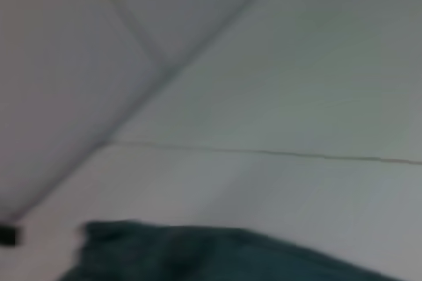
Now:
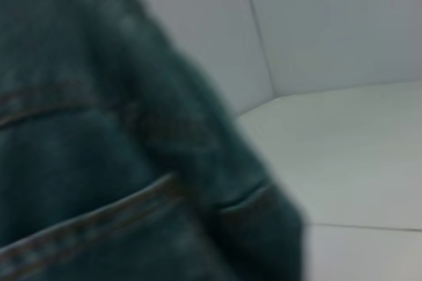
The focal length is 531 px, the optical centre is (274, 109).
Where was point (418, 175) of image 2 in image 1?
[359, 81]
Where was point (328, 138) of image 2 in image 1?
[297, 31]
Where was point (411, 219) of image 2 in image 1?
[342, 140]
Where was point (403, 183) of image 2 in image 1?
[345, 94]
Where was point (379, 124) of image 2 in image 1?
[342, 7]
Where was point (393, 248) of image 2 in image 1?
[322, 176]
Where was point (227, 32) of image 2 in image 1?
out of view
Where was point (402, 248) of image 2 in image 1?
[328, 176]
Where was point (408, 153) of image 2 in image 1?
[357, 50]
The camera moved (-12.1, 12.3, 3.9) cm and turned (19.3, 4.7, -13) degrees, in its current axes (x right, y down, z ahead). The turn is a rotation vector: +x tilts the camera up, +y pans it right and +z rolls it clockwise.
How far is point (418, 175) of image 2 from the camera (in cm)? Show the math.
Match in image 1: (359, 81)
Lens distortion: small
With the camera's turn undone = (359, 81) rotated by (-19.3, -4.7, 13) degrees = (301, 278)
Disparity in x = 301 − 418 = -117 px
Pixels from centre = 301 − 274 = 27 px
Depth = (focal length × move right − pixels from centre × move ahead) ÷ disparity = (531 × (-12.1) − 27 × 3.9) ÷ (-117) = (-6425.1 − 105.3) ÷ (-117) = -6530.4 ÷ (-117) = 55.8 cm
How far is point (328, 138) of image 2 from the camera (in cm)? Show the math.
Match in image 1: (297, 31)
Lens distortion: small
With the camera's turn undone = (297, 31) rotated by (-19.3, -4.7, 13) degrees = (250, 212)
Disparity in x = 250 − 328 = -78 px
Pixels from centre = 250 − 274 = -24 px
Depth = (focal length × move right − pixels from centre × move ahead) ÷ disparity = (531 × (-12.1) − (-24) × 3.9) ÷ (-78) = (-6425.1 − (-93.6)) ÷ (-78) = -6331.5 ÷ (-78) = 81.2 cm
